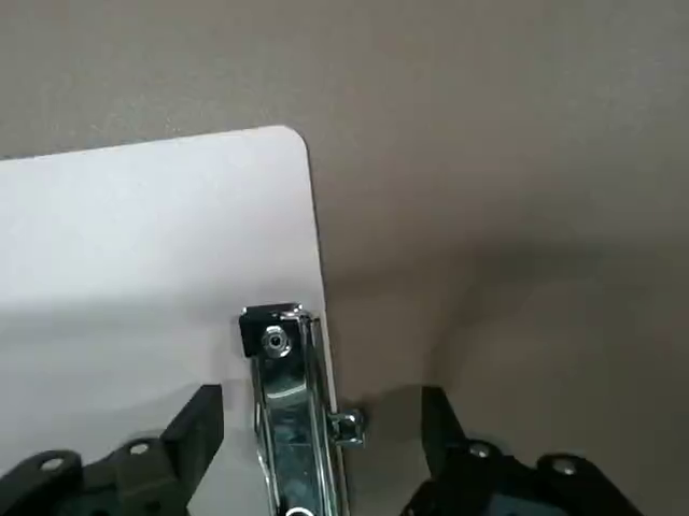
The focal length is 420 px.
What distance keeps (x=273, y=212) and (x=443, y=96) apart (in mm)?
70

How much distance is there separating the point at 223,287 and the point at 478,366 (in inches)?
3.81

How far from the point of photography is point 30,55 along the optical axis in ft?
0.47

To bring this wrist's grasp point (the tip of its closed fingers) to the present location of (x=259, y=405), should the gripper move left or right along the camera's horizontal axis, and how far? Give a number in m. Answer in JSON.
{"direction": "left", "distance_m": 0.022}

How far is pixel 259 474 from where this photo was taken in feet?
0.53

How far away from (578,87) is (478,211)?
5.1 cm

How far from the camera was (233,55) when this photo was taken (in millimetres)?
141

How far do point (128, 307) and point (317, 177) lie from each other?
8.5 cm

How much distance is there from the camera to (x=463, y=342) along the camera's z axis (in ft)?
0.49

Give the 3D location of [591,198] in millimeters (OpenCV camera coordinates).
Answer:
(84, -22, 141)

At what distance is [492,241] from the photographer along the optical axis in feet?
0.47

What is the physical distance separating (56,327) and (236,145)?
0.320ft

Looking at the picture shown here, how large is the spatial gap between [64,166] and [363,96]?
10.9 cm

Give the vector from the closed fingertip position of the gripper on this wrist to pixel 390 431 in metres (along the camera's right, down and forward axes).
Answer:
(0.025, 0.012, 0.000)

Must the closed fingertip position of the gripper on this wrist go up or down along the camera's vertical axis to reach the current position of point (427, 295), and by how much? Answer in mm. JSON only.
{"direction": "up", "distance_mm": 40}

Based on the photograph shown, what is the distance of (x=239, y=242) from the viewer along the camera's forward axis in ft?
0.49

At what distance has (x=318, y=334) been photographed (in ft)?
0.48

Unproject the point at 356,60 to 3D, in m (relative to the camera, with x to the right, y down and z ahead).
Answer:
(0.004, -0.068, 0.139)

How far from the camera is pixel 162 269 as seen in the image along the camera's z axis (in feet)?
0.50

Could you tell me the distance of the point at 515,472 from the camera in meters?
0.10

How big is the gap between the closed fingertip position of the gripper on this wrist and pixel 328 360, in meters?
0.02

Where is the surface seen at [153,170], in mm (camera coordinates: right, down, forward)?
(-68, -33, 147)
